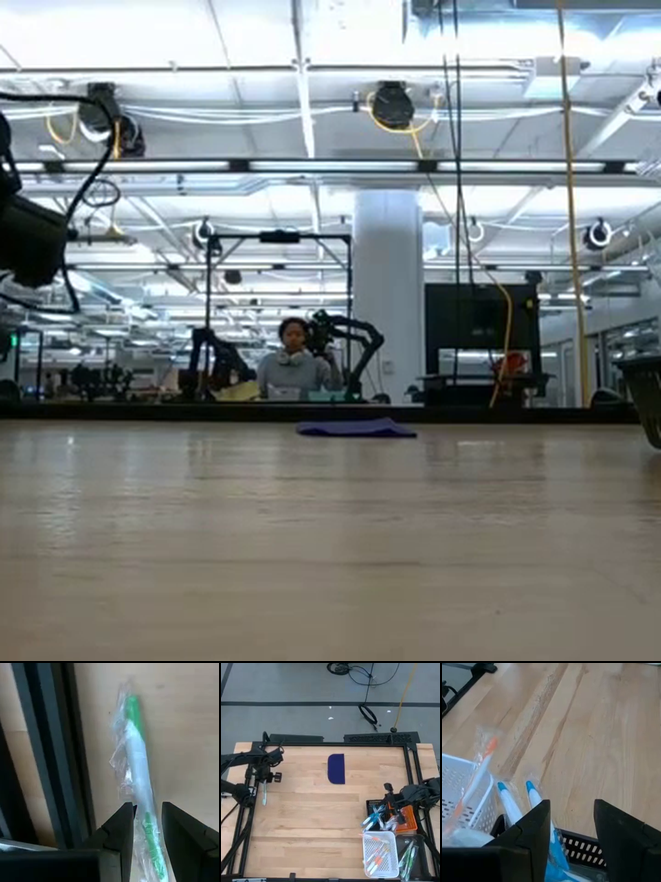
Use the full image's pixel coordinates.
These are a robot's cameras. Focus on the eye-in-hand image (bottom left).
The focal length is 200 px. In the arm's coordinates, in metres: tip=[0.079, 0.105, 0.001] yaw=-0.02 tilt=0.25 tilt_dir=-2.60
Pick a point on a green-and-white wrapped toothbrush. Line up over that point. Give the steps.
Green-and-white wrapped toothbrush: at (137, 760)
Where the gripper would land: (146, 807)
Offset right in the picture ≈ -0.007 m
Offset up in the picture ≈ 0.026 m
Picture right, in the arm's axes = (cos(yaw), sin(yaw)) = (cos(-0.02), sin(-0.02)) = (1.000, -0.020)
Picture up, in the arm's axes = (-sin(yaw), cos(yaw)) = (0.020, 1.000)
Move = offset right · picture right + offset up · picture up = -0.007 · (1.000, -0.020) + 0.026 · (0.020, 1.000) = (-0.006, 0.026) m
New position = tip + move = (0.079, 0.105) + (-0.006, 0.026) = (0.073, 0.131) m
Distance to move = √((-0.006)² + 0.026²) = 0.027 m
Lined up already (within 0.02 m)? 0.027 ≥ 0.02, so no
